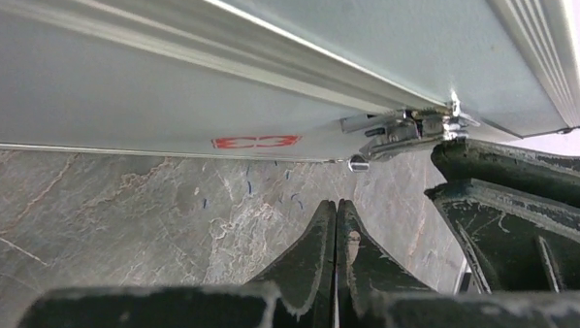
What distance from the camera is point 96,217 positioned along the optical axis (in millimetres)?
167

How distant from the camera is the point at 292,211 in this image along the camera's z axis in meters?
0.257

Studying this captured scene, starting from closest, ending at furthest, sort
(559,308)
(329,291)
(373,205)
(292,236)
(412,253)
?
1. (559,308)
2. (329,291)
3. (292,236)
4. (373,205)
5. (412,253)

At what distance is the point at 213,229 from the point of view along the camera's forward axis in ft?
0.687

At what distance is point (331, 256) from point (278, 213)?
0.156 m

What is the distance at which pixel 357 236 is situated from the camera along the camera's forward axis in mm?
104

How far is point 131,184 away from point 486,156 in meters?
0.136

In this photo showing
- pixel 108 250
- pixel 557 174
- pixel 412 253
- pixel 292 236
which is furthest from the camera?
pixel 412 253

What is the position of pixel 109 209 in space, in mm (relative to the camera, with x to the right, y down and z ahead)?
(-69, 17, 171)

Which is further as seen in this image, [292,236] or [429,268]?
[429,268]

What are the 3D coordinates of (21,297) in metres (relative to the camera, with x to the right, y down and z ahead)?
(-0.085, 0.043, 0.146)

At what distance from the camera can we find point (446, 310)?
1.23 inches

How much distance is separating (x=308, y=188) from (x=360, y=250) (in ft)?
0.585

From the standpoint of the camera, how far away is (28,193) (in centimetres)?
15.0

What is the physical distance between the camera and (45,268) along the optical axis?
152mm

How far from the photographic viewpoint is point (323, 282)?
0.078m

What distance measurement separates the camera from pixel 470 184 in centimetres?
11.2

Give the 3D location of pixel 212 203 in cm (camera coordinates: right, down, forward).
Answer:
(-3.7, 1.9, 21.0)

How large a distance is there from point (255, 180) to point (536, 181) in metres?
0.147

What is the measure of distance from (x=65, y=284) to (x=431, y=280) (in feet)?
1.181

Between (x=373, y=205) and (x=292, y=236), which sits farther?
(x=373, y=205)

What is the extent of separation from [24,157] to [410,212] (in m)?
0.328

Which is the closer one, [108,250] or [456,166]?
[456,166]
